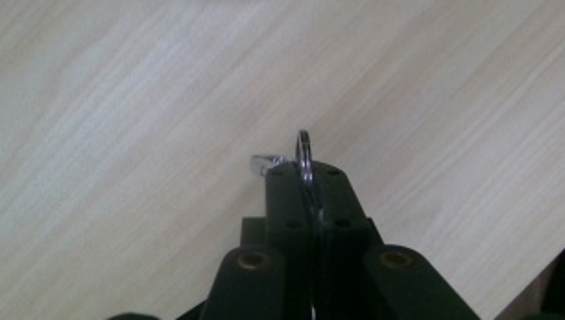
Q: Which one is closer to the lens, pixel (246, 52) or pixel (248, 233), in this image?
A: pixel (248, 233)
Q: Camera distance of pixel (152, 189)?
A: 18 cm
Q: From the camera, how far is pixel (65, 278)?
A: 18 cm
